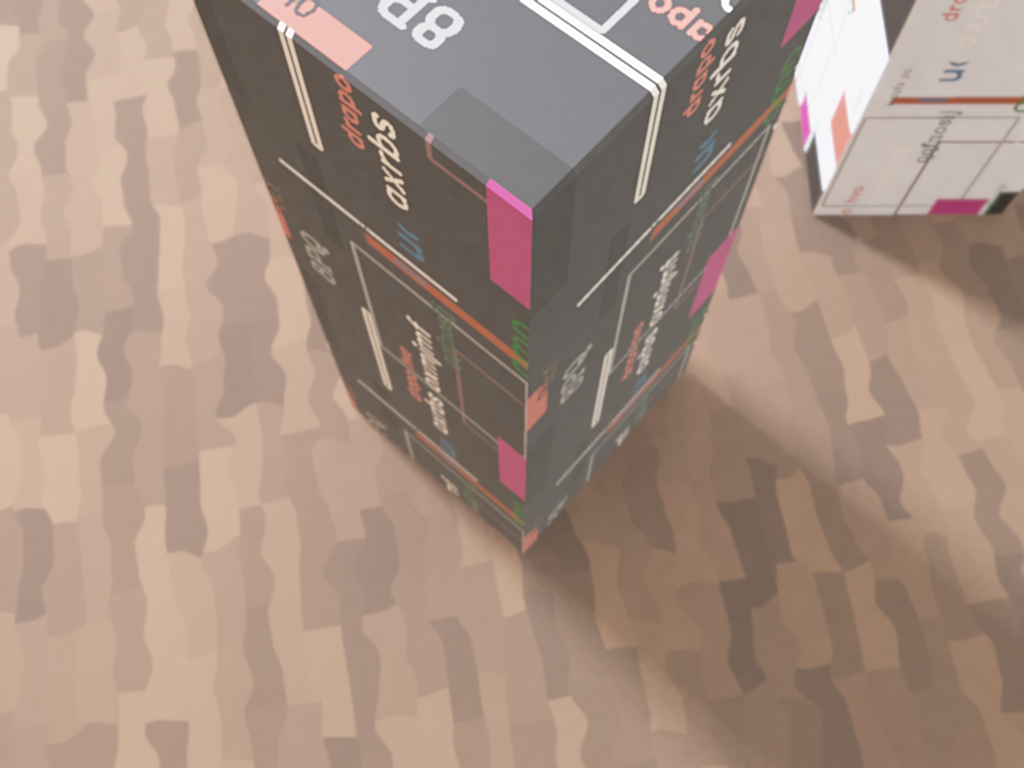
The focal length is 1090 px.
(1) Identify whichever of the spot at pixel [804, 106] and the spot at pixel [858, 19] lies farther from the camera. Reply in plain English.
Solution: Between the spot at pixel [804, 106] and the spot at pixel [858, 19], the more distant from the lens is the spot at pixel [804, 106].
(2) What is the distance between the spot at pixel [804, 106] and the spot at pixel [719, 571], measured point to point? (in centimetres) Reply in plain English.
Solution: As the crow flies, the spot at pixel [804, 106] to the spot at pixel [719, 571] is 16.0 centimetres.
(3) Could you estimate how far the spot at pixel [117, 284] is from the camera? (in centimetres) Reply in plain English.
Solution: The distance between the lens and the spot at pixel [117, 284] is 34.7 centimetres.
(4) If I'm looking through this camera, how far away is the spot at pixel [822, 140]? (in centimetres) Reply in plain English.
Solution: Relative to the camera, the spot at pixel [822, 140] sits at a depth of 34.3 centimetres.
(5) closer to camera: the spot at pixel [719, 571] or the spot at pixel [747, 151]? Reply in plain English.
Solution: Of the spot at pixel [719, 571] and the spot at pixel [747, 151], the camera is closer to the spot at pixel [747, 151].
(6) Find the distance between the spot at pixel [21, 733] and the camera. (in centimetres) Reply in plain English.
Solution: Seen from the camera, the spot at pixel [21, 733] lies at a depth of 29.6 centimetres.
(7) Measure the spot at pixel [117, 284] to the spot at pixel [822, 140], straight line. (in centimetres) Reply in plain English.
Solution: The segment joining the spot at pixel [117, 284] and the spot at pixel [822, 140] has a length of 22.8 centimetres.
